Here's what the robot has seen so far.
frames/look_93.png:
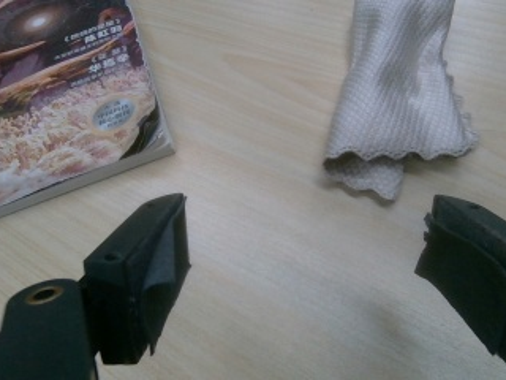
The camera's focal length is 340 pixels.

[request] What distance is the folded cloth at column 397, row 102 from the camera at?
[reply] That's 17.6 centimetres.
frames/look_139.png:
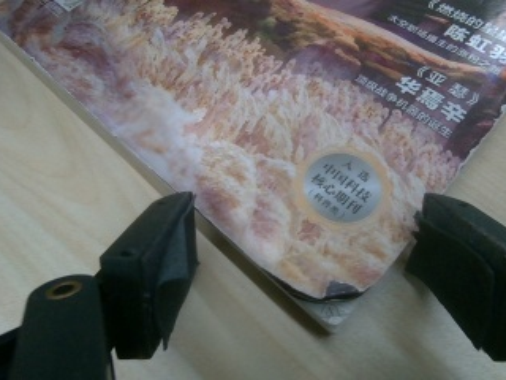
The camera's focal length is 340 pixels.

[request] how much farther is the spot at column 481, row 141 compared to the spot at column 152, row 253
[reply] It's 5.8 centimetres deeper.
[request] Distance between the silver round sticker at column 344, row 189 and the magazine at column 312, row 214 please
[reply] It comes to 1.4 centimetres.
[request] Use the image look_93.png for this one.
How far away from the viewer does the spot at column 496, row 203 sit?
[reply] Close to 14.4 centimetres.
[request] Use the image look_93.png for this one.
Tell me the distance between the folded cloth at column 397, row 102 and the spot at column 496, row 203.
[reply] 6.9 centimetres or so.
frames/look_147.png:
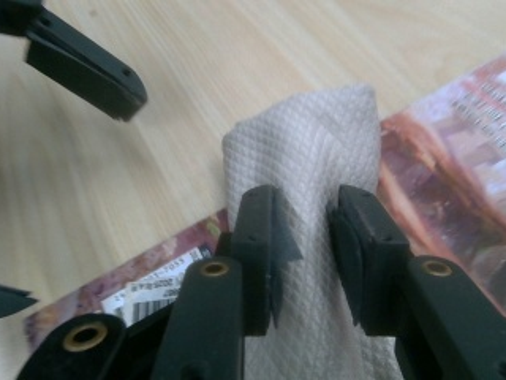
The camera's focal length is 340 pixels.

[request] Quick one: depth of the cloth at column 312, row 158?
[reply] Approximately 9.0 centimetres.
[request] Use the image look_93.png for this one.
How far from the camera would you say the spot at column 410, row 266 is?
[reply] About 13.5 centimetres.
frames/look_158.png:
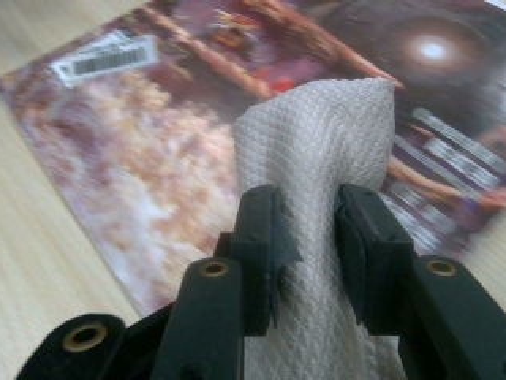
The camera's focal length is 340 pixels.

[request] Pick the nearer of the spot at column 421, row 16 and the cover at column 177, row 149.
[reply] The cover at column 177, row 149 is closer to the camera.
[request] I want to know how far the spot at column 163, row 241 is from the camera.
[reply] 11.8 centimetres, roughly.
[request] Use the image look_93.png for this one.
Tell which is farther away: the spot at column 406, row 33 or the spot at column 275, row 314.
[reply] The spot at column 406, row 33 is further away.
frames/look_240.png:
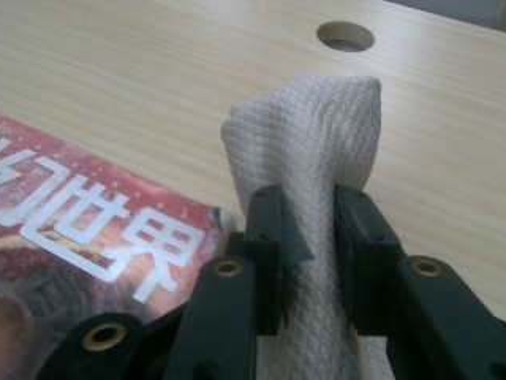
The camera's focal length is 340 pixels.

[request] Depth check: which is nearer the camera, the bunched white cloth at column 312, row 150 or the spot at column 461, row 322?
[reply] Looks like the spot at column 461, row 322.
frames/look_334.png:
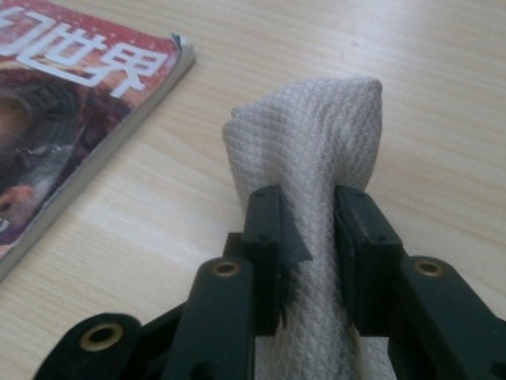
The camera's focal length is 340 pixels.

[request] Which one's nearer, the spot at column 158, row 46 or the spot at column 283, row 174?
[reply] The spot at column 283, row 174, I think.
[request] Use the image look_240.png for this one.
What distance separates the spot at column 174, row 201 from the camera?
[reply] The camera is 17.8 centimetres from the spot at column 174, row 201.
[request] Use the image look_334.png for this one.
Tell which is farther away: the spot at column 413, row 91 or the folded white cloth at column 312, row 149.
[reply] The spot at column 413, row 91, by depth.
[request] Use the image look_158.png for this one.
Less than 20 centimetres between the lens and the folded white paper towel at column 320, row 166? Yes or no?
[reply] yes
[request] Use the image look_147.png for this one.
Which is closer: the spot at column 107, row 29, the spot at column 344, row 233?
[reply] That would be the spot at column 344, row 233.
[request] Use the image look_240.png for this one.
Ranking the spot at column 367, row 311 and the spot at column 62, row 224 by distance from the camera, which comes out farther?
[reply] The farther one is the spot at column 62, row 224.
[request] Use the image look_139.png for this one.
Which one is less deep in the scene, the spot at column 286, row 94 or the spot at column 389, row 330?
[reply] The spot at column 389, row 330 is closer to the camera.
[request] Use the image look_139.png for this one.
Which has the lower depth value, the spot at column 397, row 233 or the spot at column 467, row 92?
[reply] I'd say the spot at column 397, row 233.
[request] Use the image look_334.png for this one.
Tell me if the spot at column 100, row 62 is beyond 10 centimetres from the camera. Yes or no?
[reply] yes
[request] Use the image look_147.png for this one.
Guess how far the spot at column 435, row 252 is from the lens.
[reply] Roughly 11.2 centimetres from the viewpoint.
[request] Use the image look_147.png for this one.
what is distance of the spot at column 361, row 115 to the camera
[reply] The depth is 9.8 centimetres.
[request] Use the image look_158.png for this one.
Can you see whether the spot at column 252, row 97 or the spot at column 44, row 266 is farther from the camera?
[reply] It would be the spot at column 252, row 97.
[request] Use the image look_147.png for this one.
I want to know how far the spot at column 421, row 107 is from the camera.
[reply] I'd estimate 14.2 centimetres.
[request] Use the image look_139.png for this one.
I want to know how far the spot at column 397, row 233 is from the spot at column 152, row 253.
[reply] Around 7.3 centimetres.
